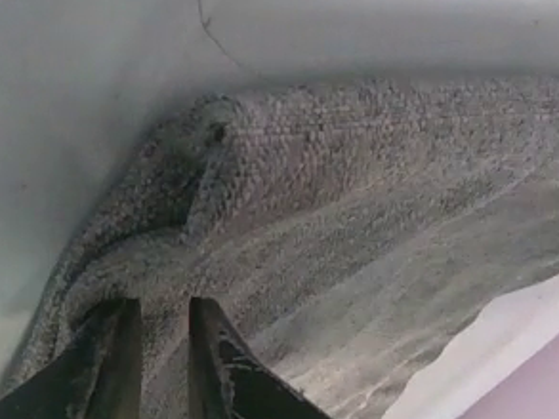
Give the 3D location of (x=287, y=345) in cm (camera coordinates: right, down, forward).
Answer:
(0.1, 3.4, 20.9)

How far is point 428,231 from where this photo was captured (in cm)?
19.6

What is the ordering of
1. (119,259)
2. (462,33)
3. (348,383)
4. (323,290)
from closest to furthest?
(119,259)
(462,33)
(323,290)
(348,383)

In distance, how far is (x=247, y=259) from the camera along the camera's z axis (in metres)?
0.149

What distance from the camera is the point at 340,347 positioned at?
24.3 centimetres

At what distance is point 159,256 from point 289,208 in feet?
0.076

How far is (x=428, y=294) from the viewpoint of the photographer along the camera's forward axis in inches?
9.92

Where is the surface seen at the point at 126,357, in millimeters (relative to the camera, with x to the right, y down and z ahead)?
(-23, 23, 123)

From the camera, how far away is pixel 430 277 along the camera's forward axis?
236 mm

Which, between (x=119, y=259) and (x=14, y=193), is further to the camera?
(x=119, y=259)

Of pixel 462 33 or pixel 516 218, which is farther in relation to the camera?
pixel 516 218

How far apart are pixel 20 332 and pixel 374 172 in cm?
6.8

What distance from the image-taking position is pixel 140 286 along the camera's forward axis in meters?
0.133

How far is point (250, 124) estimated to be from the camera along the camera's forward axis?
0.117 meters

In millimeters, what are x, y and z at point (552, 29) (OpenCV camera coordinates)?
(58, -39, 187)

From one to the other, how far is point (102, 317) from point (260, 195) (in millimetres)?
31

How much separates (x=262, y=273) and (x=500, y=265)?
0.424 ft

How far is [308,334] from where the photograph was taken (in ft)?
0.701

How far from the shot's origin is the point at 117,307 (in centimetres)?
12.8

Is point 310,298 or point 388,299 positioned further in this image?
point 388,299

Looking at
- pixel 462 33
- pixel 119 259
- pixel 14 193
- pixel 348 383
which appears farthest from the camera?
pixel 348 383

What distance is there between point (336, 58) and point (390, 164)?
0.97 inches

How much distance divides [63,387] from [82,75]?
0.037 meters
